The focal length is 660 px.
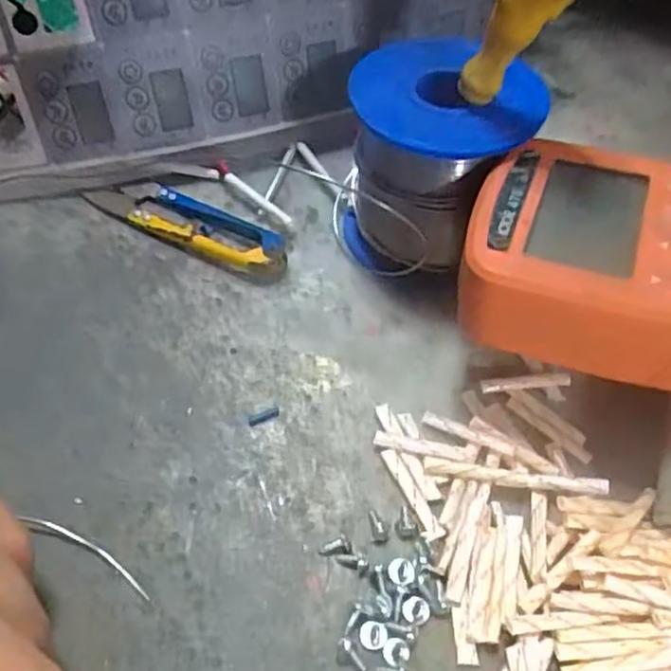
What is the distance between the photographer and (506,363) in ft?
0.763

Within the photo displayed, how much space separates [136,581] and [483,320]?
0.404 ft

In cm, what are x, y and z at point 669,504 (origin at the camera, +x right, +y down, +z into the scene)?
(9.2, 4.6, 18.2)

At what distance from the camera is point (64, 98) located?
0.838 ft

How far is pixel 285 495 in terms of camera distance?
0.199 meters

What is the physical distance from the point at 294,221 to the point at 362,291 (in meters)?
0.043

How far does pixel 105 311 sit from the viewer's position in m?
0.241

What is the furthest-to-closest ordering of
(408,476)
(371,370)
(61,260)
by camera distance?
(61,260)
(371,370)
(408,476)

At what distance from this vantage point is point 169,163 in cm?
27.9

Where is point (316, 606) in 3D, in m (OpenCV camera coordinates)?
(-0.005, 0.074, 0.180)

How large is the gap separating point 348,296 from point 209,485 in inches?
3.46

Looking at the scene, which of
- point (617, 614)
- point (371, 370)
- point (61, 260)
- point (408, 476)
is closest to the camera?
point (617, 614)

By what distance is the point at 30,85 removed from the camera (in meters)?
0.252

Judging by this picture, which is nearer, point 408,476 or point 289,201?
point 408,476

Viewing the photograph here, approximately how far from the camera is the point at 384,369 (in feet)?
0.752

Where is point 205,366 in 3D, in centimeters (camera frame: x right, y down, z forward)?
(-4.5, 1.1, 22.8)

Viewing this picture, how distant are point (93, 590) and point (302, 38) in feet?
0.709

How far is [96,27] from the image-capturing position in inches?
9.67

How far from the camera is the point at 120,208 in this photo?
0.895ft

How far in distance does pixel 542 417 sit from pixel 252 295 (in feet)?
0.367

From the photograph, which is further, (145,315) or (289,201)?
(289,201)

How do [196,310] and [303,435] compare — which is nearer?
[303,435]

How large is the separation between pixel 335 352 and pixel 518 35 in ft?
0.377
